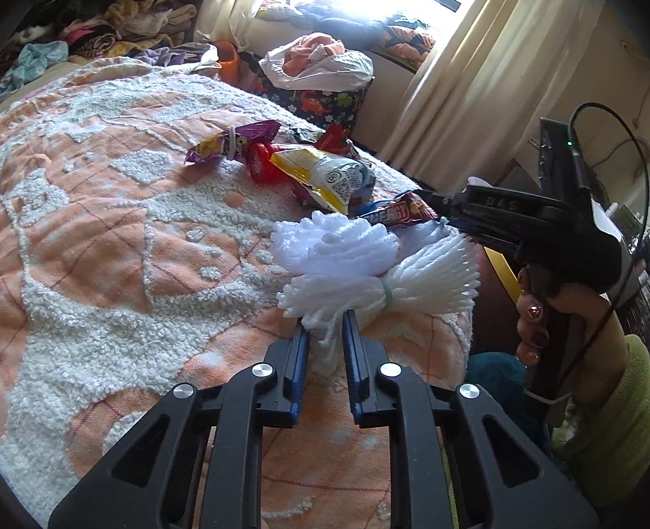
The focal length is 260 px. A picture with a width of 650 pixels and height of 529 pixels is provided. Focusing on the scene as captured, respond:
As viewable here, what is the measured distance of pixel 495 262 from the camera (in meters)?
0.28

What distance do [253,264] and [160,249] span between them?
0.06 metres

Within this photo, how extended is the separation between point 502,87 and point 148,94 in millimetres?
1405

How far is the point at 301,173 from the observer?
18.1 centimetres

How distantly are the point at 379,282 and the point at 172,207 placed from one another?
14.0cm

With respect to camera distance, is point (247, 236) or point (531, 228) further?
point (247, 236)

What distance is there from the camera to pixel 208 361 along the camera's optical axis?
106 mm

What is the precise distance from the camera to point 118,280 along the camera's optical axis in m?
0.10

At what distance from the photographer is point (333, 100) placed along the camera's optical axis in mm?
883

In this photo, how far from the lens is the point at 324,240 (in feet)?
0.44

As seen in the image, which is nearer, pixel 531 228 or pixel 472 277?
pixel 531 228

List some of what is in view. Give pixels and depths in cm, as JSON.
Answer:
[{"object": "energy bar wrapper", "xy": [396, 210], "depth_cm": 17.8}, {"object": "purple wrapper", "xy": [235, 139], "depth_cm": 18.0}]

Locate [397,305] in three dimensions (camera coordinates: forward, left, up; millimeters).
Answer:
(139, -41, -23)

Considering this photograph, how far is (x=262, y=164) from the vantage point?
0.617ft

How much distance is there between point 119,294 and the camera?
0.10 metres

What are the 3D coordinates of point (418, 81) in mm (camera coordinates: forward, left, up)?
(929, -448, 868)

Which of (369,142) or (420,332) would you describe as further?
(369,142)

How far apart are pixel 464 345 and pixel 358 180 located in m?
0.17
